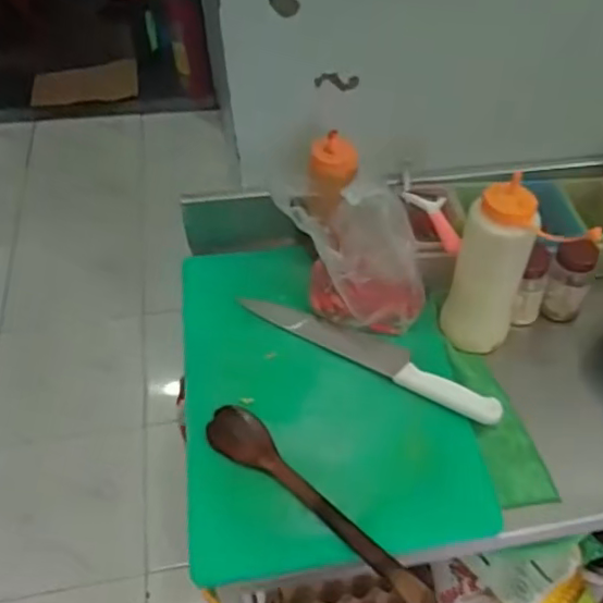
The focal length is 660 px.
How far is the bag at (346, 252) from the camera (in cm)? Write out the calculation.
Endpoints: (357, 177), (357, 325)
True size: about 17.9 cm
Size in pixels = 325 - 177 = 148 px
Depth = focal length * true size / size in pixels = 660 * 17.9 / 148 = 79.8 cm
